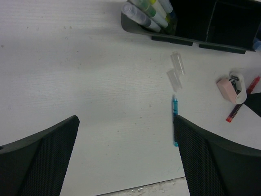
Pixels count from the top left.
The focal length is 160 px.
**how far r the fingers from the blue pen at pixel (175, 107)
In centimeters, please. Tell me briefly.**
I estimate 19.0 cm.

